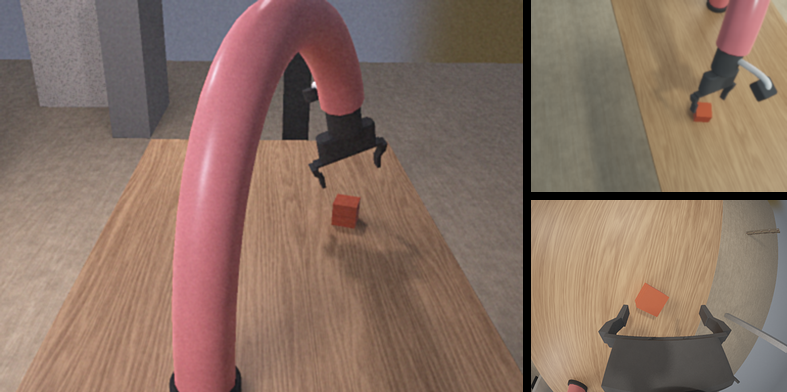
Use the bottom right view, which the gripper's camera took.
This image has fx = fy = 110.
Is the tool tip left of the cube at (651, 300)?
no
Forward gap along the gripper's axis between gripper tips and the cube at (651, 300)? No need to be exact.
Looks like 0.04m.
